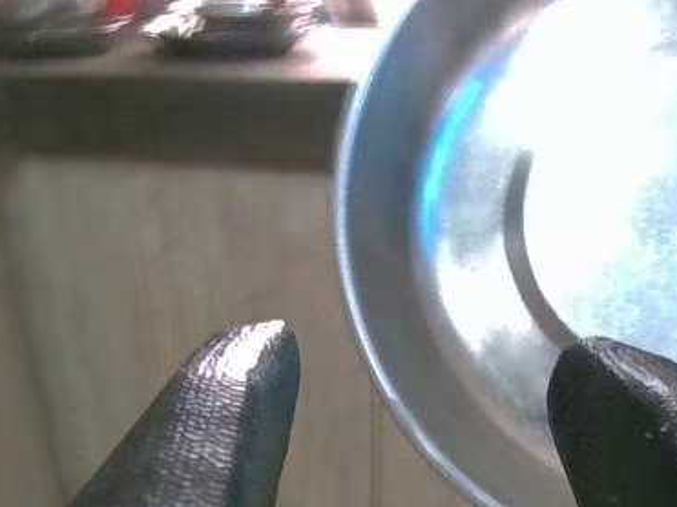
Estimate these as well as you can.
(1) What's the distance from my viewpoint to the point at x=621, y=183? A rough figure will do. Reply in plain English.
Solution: Around 7 inches.
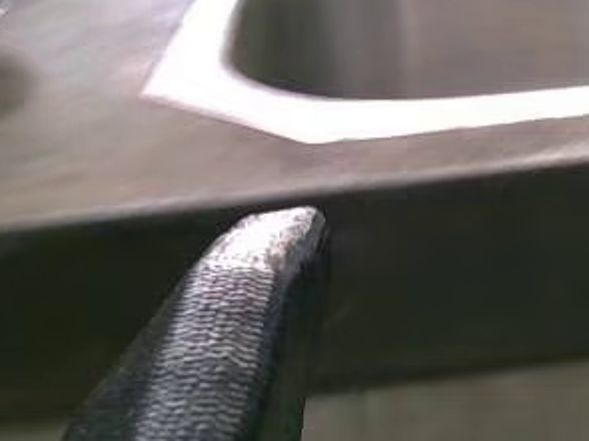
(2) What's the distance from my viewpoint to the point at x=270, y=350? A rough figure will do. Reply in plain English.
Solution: Around 3 inches.
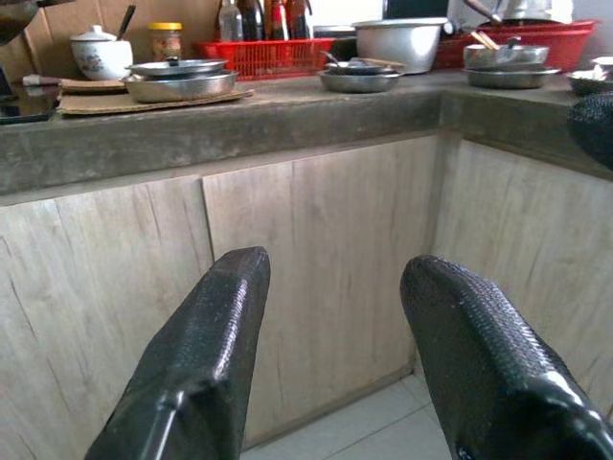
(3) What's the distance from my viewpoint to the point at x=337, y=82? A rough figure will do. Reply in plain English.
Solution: Around 27 inches.
